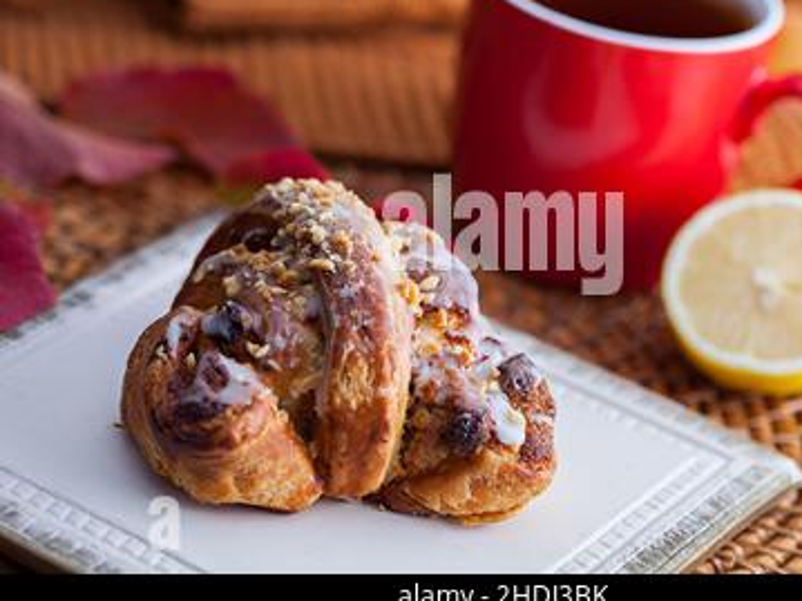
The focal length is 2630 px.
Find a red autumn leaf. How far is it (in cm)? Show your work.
Location: (179, 112)
Edges: (65, 92), (296, 139)
Span in the image = sqrt((296 - 65)**2 + (139 - 92)**2) = 236 px
True span ~ 7.1 cm
Depth = focal length * true span / span in the image = 2630 * 7.1 / 236 = 79.1 cm
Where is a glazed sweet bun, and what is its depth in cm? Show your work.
Location: (336, 369)
Edges: (157, 320), (550, 427)
Span in the image = sqrt((550 - 157)**2 + (427 - 320)**2) = 407 px
True span ~ 9.3 cm
Depth = focal length * true span / span in the image = 2630 * 9.3 / 407 = 60.1 cm
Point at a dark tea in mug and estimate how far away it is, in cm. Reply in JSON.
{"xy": [633, 1], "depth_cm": 77.5}
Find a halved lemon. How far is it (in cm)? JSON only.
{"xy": [769, 291], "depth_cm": 71.6}
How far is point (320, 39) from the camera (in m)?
0.87
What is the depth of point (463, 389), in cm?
60.6
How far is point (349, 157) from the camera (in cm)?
80.8
